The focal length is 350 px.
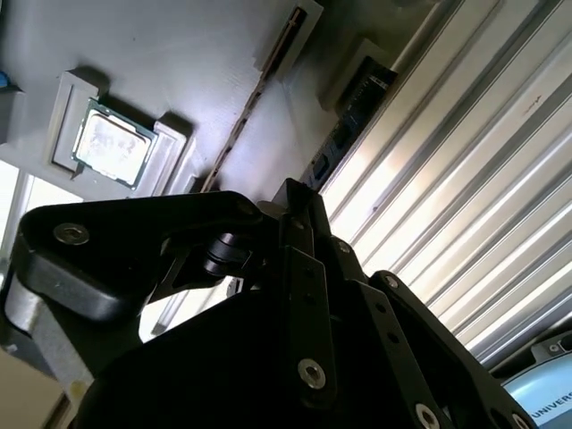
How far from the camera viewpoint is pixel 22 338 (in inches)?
2.98

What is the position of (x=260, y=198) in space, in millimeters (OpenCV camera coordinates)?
(-15, -9, 212)

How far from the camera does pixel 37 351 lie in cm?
7.5

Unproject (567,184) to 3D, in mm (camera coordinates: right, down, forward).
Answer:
(171, -18, 212)

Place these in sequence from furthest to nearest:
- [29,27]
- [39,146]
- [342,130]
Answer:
[39,146]
[29,27]
[342,130]

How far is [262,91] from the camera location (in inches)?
7.15

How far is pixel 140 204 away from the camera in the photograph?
89 mm

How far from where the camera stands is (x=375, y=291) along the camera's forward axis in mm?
97

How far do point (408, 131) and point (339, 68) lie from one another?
0.177 ft

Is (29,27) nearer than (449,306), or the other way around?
(29,27)

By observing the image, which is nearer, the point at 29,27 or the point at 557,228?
the point at 29,27

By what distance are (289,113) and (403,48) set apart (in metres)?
0.07

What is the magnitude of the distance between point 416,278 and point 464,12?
16.3cm

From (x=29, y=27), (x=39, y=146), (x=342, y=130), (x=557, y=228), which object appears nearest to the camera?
(x=342, y=130)

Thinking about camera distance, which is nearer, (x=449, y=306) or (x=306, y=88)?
(x=306, y=88)

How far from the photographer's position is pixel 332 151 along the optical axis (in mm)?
150

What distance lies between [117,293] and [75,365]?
1.4 centimetres

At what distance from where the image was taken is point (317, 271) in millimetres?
93

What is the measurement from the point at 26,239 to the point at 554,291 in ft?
1.02

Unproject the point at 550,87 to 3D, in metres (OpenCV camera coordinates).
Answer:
(0.140, -0.067, 0.184)

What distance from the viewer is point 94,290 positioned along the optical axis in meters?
0.07

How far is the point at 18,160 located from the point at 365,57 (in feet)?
0.65

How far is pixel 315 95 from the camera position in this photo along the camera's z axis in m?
0.18
